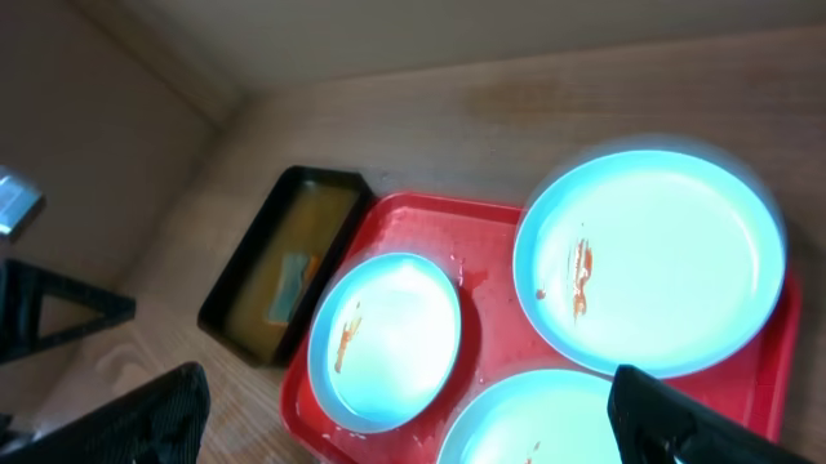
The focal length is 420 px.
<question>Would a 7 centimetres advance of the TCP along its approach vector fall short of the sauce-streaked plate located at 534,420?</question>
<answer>Yes.</answer>
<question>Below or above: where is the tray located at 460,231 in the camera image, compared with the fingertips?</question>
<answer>Above.</answer>
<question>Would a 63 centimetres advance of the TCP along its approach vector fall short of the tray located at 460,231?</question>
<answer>No.</answer>
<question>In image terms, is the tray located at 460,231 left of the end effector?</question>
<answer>No.</answer>
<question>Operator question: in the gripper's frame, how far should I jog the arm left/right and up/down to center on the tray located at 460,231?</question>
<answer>5.3 centimetres to the right / 11.9 centimetres down.</answer>
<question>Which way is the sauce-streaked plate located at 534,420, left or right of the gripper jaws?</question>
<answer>Right.</answer>
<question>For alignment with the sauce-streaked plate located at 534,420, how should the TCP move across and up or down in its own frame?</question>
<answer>9.7 centimetres to the right / 20.0 centimetres down.</answer>
